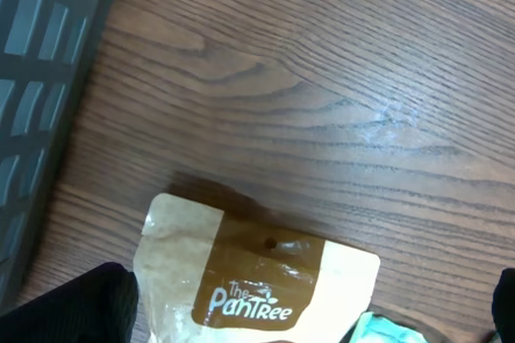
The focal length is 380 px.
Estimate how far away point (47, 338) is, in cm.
6.8
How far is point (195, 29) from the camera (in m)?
0.241
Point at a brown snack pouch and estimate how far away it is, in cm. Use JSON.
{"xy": [256, 288], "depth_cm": 22.7}
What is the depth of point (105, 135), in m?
0.244
